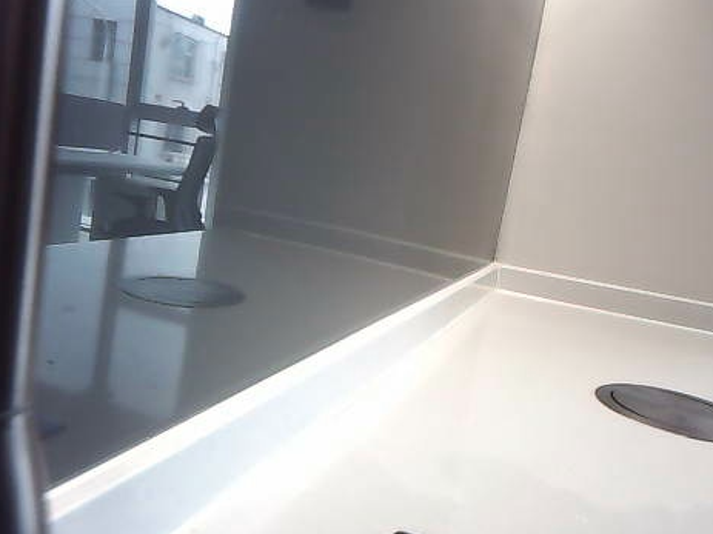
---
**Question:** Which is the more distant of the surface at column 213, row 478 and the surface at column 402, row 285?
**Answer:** The surface at column 402, row 285.

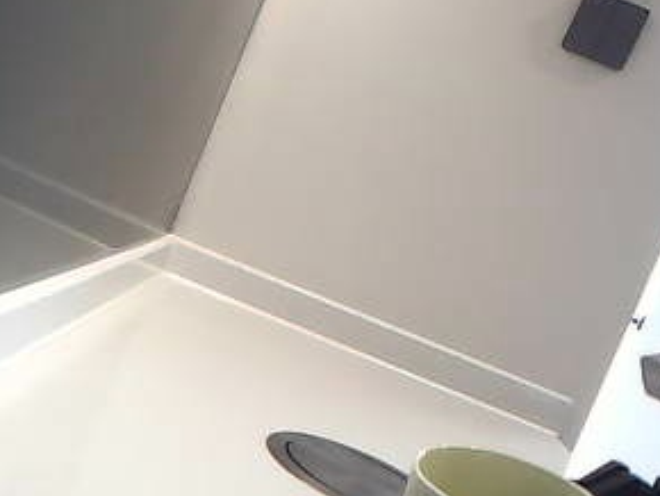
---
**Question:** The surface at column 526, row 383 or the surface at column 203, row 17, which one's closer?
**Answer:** The surface at column 203, row 17.

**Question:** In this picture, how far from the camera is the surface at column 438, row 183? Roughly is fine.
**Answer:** ~139 cm.

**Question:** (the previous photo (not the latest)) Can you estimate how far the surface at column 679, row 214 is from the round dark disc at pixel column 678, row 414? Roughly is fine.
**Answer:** ~60 cm.

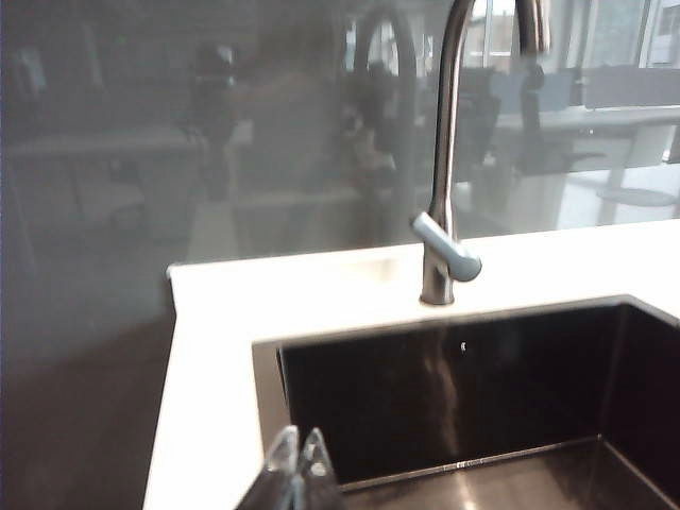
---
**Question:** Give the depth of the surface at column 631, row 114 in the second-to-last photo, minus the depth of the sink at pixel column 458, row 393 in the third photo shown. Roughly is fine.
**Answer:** 78 cm.

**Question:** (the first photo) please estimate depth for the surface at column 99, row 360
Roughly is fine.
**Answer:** ~34 cm.

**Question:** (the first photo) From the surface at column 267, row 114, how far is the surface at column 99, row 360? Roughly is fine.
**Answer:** ~19 cm.

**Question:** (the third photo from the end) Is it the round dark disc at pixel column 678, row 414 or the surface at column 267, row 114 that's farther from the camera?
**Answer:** The round dark disc at pixel column 678, row 414.

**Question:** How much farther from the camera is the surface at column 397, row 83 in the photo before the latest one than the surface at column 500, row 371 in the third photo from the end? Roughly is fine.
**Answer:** 58 cm.

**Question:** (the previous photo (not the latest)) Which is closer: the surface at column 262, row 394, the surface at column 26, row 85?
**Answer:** The surface at column 26, row 85.

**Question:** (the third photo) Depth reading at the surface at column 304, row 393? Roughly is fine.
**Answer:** ~54 cm.

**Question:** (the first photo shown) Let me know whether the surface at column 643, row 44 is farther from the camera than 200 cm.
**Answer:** No.

